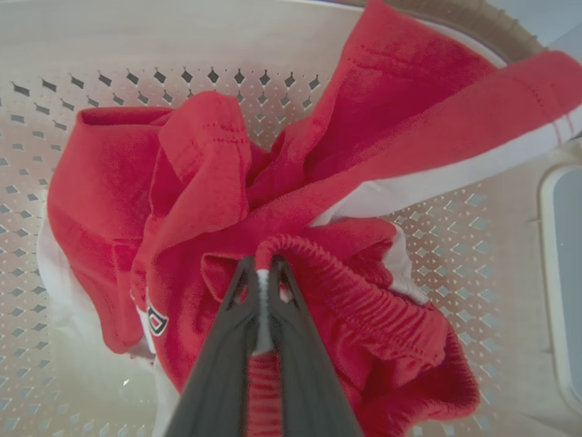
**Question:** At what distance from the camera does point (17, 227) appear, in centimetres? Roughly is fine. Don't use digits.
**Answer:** nineteen centimetres

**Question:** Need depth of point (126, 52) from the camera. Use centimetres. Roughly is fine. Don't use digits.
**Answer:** fifteen centimetres

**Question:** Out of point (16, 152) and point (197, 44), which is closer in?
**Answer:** point (197, 44)

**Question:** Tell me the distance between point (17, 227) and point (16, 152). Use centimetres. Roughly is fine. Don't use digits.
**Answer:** five centimetres

